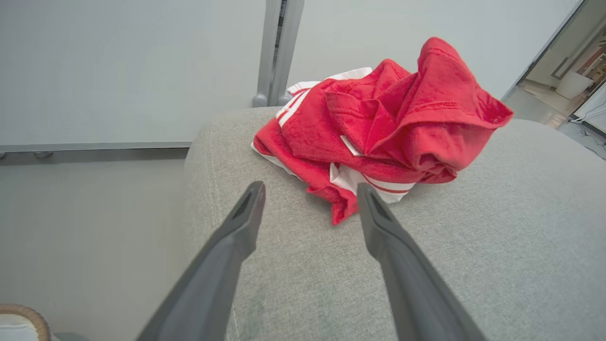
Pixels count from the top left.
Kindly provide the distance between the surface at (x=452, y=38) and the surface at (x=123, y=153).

40.1 inches

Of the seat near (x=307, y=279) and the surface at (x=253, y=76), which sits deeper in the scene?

The surface at (x=253, y=76)

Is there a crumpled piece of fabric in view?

Yes, there is.

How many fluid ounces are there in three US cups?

Three US cups hold 24 US fluid ounces.

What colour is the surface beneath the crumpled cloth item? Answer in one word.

Grey

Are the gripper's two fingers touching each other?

No, they're apart.

